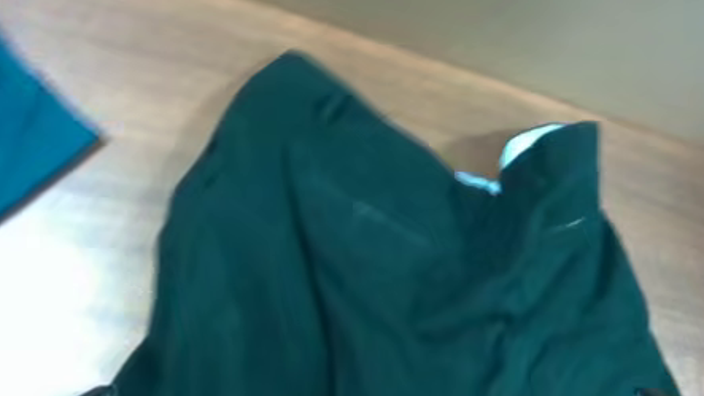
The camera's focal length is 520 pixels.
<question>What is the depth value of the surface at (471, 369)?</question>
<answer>Close to 40.2 cm.</answer>
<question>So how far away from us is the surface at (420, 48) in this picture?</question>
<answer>56.3 cm, roughly.</answer>
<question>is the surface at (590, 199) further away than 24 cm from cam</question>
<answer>Yep</answer>
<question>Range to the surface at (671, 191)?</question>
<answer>Approximately 60.0 cm.</answer>
